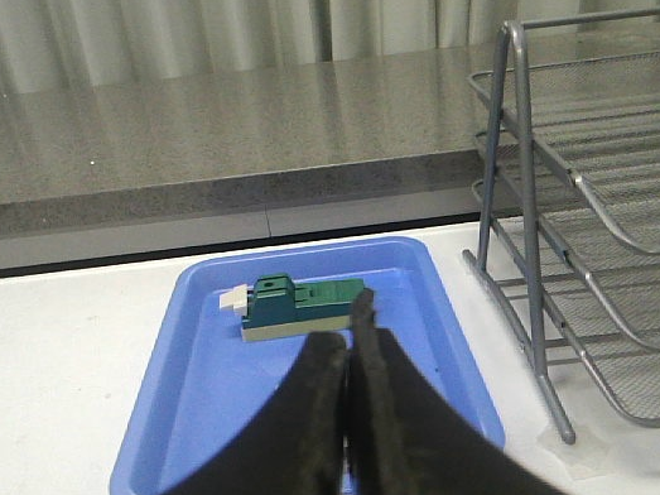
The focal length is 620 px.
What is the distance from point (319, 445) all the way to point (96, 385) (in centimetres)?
52.8

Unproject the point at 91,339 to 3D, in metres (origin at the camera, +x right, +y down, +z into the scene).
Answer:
(-0.235, 0.090, 0.623)

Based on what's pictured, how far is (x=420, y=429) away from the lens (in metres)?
0.080

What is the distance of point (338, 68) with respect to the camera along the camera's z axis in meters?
1.199

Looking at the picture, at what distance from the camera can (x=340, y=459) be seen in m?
0.095

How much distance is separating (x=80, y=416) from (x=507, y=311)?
0.374m

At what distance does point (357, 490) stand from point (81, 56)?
1345 millimetres

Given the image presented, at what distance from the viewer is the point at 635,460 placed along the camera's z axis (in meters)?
0.419

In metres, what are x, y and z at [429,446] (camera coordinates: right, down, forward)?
(0.012, 0.024, 0.076)

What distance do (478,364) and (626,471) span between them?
14.1 centimetres

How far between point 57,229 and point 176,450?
14.79 inches

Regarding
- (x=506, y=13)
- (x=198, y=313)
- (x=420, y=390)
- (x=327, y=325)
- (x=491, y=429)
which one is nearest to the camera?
(x=420, y=390)

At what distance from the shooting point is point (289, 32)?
125.9 cm

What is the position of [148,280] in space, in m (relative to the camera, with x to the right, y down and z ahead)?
(-0.206, 0.038, 0.710)

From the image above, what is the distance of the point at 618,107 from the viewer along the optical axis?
0.580m

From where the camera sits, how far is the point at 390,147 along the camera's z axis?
74.3 centimetres

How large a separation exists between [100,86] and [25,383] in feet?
2.825

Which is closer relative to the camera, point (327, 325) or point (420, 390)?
point (420, 390)

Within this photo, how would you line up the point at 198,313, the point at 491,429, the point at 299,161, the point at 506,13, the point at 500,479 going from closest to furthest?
the point at 500,479
the point at 491,429
the point at 198,313
the point at 299,161
the point at 506,13

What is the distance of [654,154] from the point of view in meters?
0.483

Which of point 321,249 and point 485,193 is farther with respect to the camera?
point 321,249

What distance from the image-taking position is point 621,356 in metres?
0.489

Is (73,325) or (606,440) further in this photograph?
(73,325)
